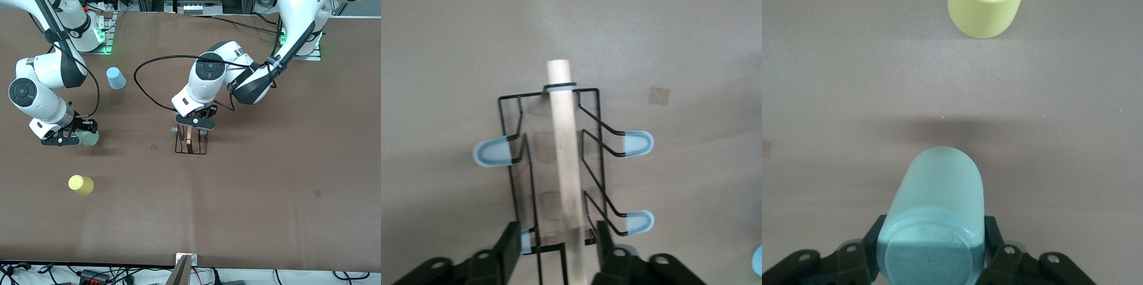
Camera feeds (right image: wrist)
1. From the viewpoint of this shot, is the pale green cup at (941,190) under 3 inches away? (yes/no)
No
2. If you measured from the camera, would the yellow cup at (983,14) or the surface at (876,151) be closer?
yellow cup at (983,14)
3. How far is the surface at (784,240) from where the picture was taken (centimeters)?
31.5
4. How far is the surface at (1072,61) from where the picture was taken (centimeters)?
25.5
